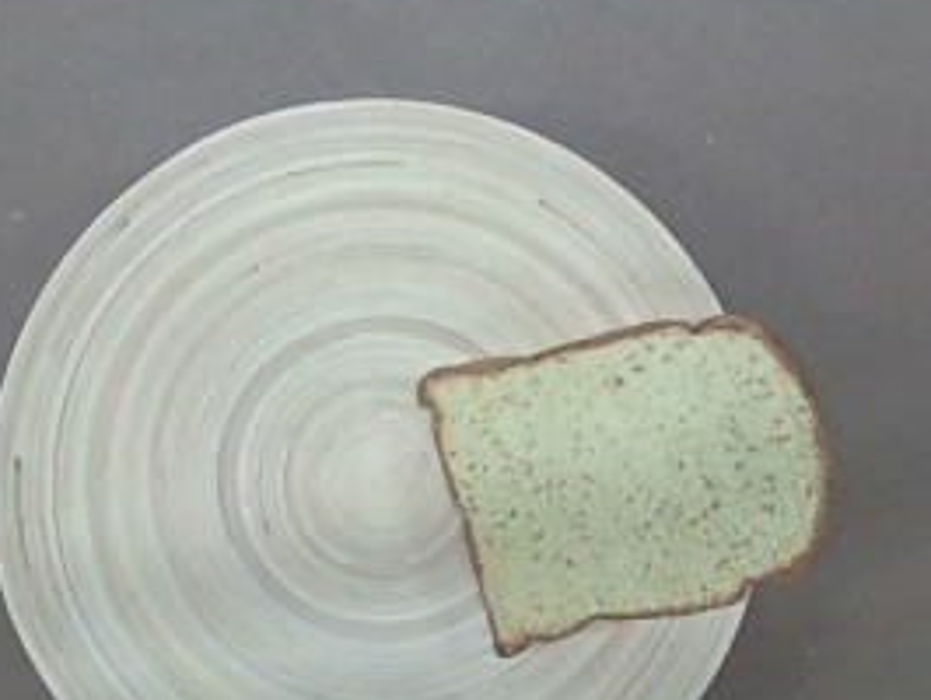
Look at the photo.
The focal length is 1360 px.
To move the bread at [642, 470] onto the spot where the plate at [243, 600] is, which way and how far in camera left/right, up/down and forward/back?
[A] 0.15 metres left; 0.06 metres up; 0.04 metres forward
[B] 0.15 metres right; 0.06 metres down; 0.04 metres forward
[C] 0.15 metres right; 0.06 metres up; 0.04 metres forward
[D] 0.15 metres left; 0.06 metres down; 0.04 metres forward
D
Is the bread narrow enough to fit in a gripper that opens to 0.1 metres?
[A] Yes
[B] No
B
